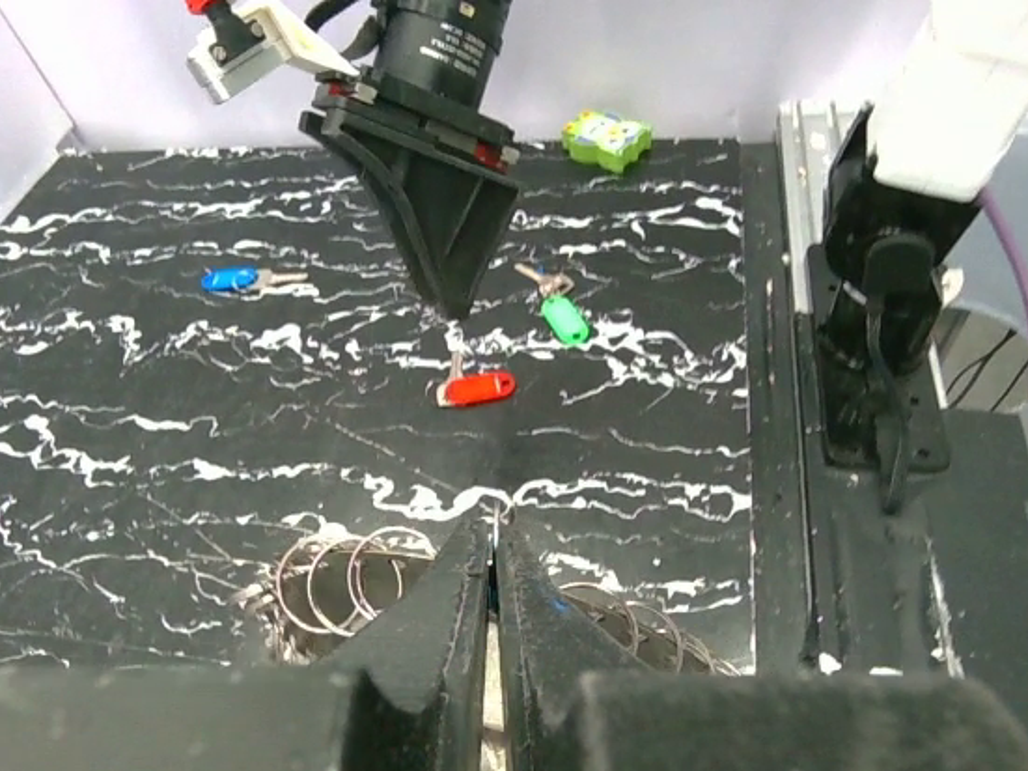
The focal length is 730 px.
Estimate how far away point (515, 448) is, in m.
0.482
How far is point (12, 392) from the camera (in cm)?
57.2
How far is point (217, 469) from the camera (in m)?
0.502
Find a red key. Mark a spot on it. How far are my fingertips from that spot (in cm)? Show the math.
Where the fingertips would meet: pixel (491, 543), depth ≈ 14.9 cm
Red key: pixel (484, 387), depth ≈ 51.1 cm
Forward = object depth − fingertip depth = 51.1 − 14.9 = 36.2 cm
Right of the fingertips ≈ -1.0 cm
Down from the fingertips ≈ -6.5 cm
Total distance = √(forward² + right² + down²) = √(36.2² + (-1.0)² + (-6.5)²) = 36.8 cm
